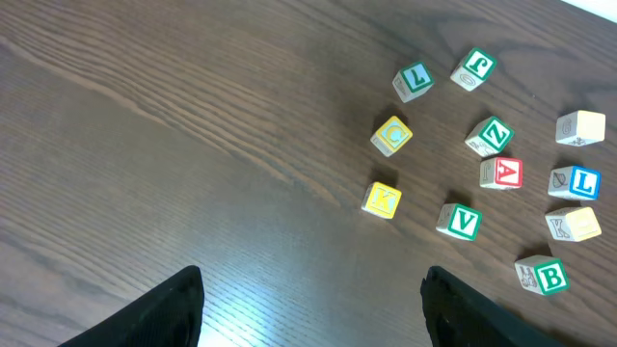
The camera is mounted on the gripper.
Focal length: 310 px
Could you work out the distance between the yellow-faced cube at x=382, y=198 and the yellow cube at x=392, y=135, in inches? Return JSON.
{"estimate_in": 2.7}
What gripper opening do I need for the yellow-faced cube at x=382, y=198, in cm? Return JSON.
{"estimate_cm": 3.4}
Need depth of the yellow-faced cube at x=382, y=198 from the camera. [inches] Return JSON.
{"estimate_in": 12.7}
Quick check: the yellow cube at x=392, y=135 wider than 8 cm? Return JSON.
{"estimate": false}
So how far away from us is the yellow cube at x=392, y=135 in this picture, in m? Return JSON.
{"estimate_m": 0.332}
